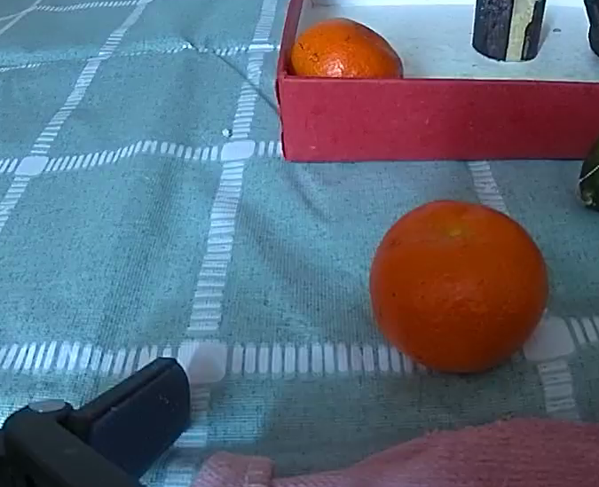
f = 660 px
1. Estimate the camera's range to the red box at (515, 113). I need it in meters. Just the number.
0.216
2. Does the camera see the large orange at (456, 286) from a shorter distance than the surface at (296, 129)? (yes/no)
yes
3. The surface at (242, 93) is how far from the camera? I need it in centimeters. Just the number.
28.7
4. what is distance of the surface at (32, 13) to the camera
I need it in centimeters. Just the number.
41.0
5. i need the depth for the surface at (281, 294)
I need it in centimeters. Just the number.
18.6
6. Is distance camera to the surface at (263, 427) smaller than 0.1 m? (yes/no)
no
